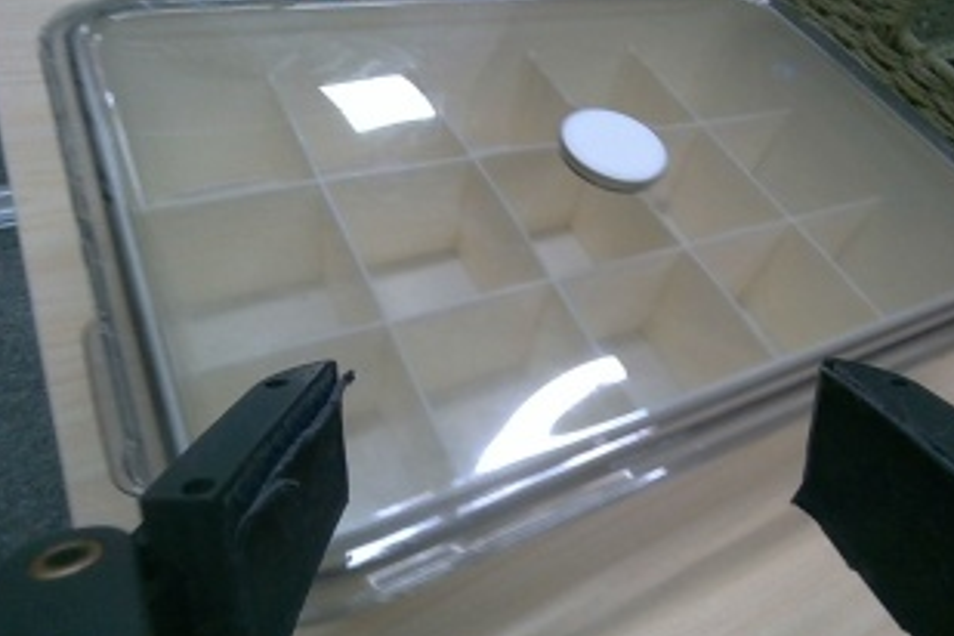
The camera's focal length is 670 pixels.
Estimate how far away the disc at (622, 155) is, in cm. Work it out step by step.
Actual size ~ 3.7 cm
Edges: (560, 124), (662, 175)
Size in the image = sqrt((662 - 560)**2 + (175 - 124)**2) = 114 px
Depth = focal length * actual size / size in the image = 670 * 3.7 / 114 = 21.7 cm
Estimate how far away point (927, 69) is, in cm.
35.0
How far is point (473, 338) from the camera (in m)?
0.223
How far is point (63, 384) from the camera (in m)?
0.218
